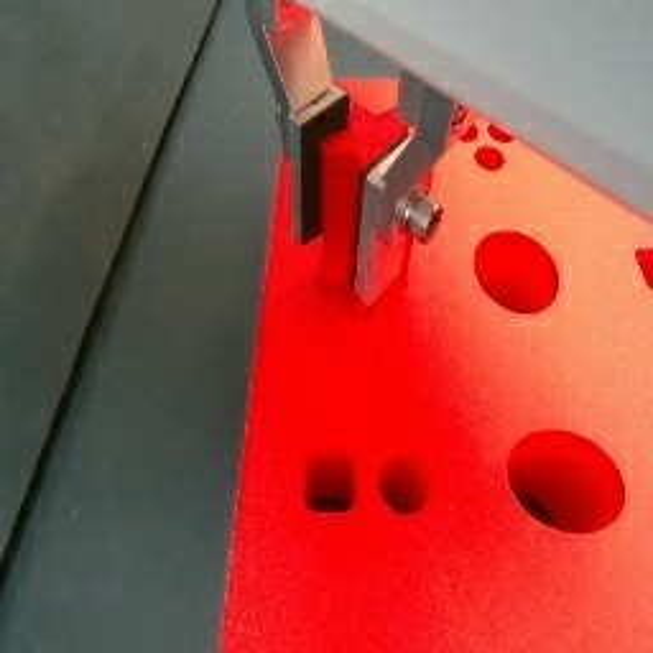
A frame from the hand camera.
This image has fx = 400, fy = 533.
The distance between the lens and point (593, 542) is 0.12 m.
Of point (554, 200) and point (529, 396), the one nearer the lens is point (529, 396).
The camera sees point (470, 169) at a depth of 0.20 m.
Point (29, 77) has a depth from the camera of 0.22 m.
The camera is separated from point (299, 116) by 0.13 m.
